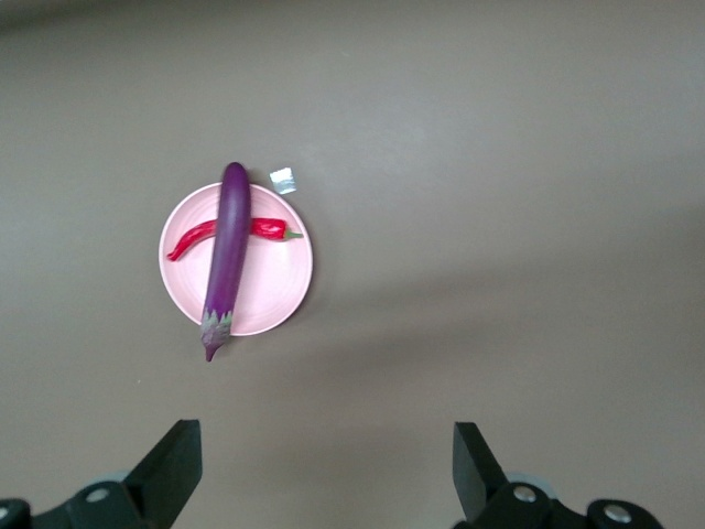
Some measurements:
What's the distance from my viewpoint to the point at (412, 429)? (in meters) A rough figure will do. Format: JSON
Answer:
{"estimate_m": 0.58}
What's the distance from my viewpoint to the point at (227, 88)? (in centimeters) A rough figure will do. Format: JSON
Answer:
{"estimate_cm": 54}
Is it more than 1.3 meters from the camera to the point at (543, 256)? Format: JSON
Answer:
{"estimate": false}
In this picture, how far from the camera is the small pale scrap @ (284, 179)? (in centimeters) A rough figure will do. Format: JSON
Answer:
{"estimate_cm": 55}
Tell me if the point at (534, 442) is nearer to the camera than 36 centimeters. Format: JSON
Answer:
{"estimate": false}
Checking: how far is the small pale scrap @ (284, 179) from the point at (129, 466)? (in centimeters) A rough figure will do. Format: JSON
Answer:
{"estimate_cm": 48}
